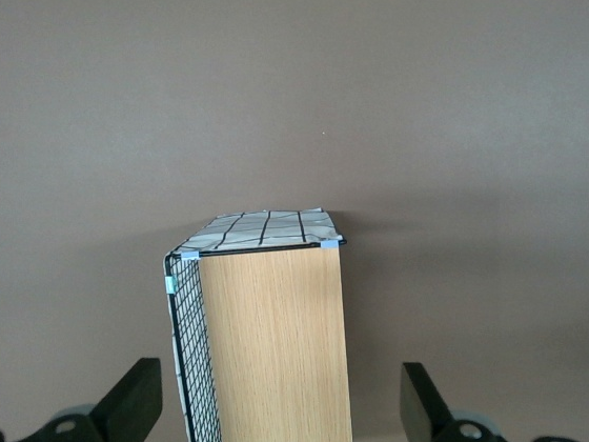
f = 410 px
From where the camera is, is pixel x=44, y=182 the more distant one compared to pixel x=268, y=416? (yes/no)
Yes.
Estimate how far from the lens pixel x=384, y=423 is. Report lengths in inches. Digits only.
23.5
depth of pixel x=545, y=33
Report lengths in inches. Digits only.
20.8
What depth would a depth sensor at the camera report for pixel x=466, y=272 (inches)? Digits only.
22.4
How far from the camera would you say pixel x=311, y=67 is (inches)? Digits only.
21.1
